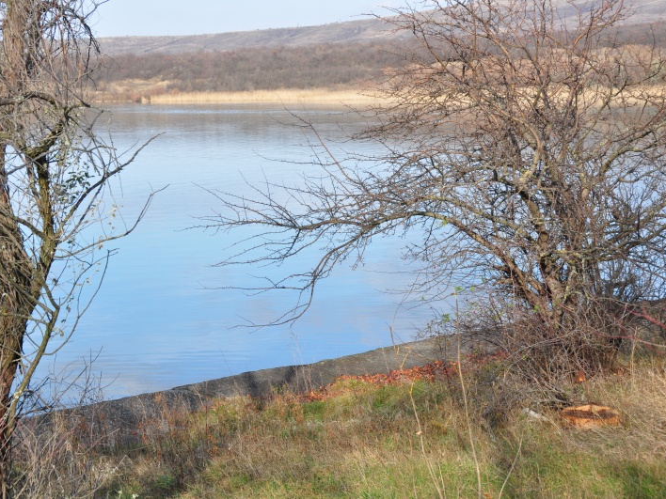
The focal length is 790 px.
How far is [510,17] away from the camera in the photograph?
7597mm

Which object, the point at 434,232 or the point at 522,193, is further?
the point at 434,232

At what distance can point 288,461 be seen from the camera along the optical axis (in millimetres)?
6200

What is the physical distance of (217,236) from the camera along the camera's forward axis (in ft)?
67.2

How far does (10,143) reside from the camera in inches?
172

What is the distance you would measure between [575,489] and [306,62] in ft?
198

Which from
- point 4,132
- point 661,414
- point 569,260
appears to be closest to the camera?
point 4,132

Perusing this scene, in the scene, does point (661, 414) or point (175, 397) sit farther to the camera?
point (175, 397)

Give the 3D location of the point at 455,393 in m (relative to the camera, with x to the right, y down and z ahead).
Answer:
(1.19, 1.40, 7.68)

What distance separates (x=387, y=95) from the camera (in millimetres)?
8028

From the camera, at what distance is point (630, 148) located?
7.29 metres

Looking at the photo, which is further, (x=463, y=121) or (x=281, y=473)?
(x=463, y=121)

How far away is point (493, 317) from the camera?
7.19 m

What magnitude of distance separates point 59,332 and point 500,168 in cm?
428

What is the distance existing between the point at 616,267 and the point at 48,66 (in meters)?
5.33

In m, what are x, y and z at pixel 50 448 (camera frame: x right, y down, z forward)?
(-1.72, 1.21, 4.79)

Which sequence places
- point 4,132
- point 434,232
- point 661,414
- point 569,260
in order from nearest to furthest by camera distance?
1. point 4,132
2. point 661,414
3. point 569,260
4. point 434,232

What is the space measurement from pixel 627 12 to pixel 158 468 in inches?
243

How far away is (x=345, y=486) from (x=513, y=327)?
2.35m

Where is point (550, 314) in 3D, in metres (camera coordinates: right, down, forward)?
(1.90, 0.57, 6.89)

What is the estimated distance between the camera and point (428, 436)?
6.41m

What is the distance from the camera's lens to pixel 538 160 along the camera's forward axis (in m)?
6.93

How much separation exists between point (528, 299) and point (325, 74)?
162 ft
